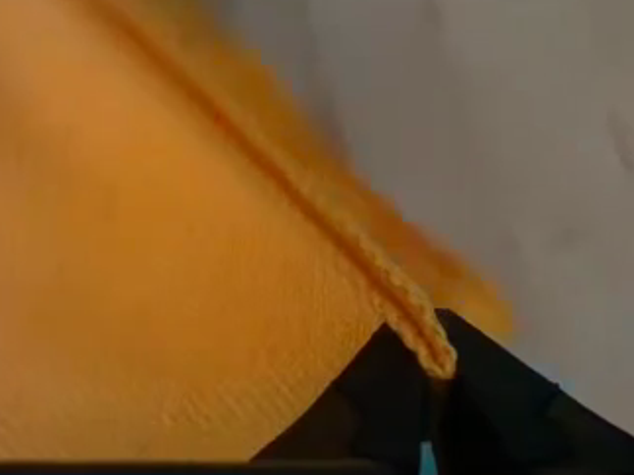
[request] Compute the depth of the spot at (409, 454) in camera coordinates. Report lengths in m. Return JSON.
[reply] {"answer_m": 0.06}
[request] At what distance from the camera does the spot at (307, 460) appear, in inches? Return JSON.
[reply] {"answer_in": 2}
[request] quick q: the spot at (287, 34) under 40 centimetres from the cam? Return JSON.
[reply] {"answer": true}
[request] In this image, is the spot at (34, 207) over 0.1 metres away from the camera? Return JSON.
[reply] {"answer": true}
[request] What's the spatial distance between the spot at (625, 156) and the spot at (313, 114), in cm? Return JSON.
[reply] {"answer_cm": 11}
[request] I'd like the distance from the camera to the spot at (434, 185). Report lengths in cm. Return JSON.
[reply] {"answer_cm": 20}
